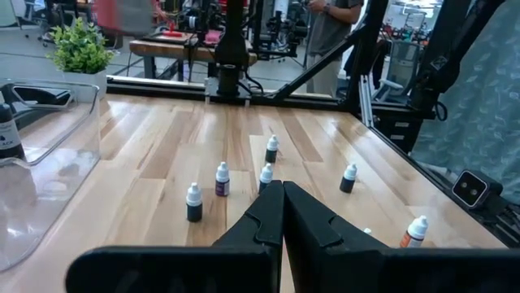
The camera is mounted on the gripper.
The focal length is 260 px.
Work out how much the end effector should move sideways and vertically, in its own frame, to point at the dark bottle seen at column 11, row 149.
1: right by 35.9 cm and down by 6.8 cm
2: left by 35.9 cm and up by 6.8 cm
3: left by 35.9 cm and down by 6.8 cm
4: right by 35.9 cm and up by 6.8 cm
3: left by 35.9 cm and down by 6.8 cm
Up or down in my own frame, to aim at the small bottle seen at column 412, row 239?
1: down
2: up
1: down
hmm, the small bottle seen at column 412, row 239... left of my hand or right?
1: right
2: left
1: right
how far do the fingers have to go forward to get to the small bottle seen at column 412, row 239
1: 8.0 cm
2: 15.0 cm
2: 15.0 cm
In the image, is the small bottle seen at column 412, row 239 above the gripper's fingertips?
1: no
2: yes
1: no
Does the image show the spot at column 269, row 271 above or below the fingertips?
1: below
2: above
1: below
